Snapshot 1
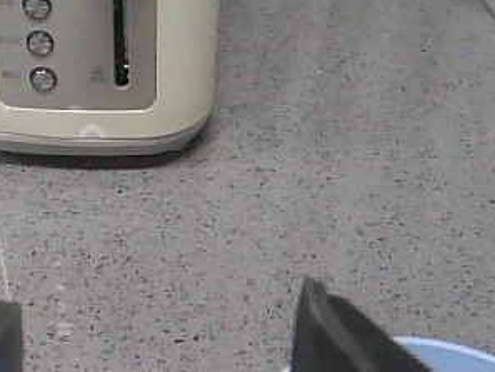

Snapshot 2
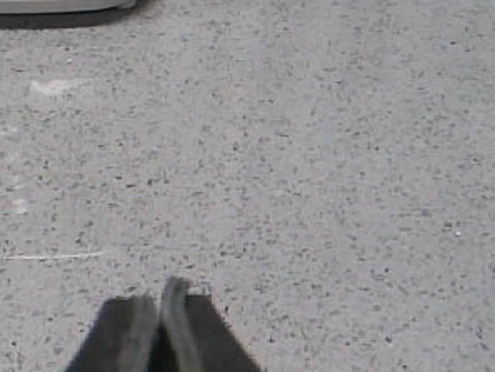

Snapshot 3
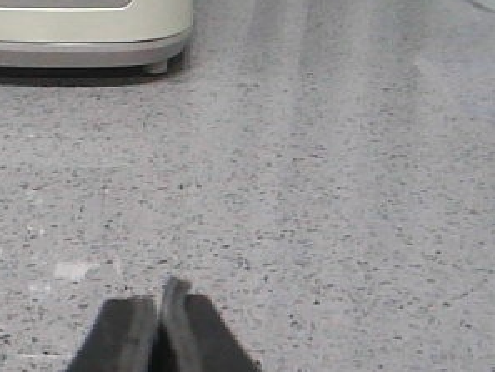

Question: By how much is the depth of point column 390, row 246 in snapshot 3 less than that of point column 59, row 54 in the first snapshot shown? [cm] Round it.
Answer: 10 cm

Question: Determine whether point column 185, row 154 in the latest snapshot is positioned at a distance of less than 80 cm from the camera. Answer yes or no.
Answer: Yes

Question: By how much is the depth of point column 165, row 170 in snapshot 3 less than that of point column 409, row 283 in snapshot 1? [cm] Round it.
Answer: 6 cm

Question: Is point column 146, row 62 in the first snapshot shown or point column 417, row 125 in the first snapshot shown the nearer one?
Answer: Point column 146, row 62 in the first snapshot shown

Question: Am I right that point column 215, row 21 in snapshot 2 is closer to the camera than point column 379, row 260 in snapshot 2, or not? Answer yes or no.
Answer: No

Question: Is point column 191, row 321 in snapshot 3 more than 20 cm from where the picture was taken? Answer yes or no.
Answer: No

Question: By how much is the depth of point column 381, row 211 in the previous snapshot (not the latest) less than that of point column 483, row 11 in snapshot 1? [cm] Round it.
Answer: 30 cm

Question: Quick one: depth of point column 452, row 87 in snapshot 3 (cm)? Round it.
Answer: 46 cm

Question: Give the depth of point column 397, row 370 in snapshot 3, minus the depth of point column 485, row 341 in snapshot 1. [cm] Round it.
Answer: -14 cm

